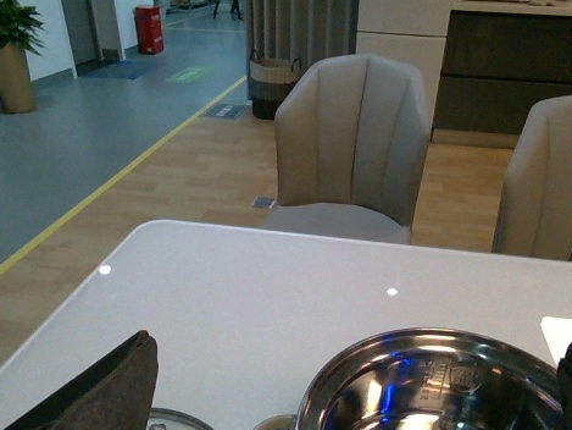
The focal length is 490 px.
Q: Please tell me the depth of the surface at (287, 127) as seen from the camera. Answer in millimeters. Digits only.
A: 1515
Q: Find a pot. Give the pixel, then the depth in millimeters. It may not be in the frame, in which case answer "null".
A: (315, 419), 341 mm
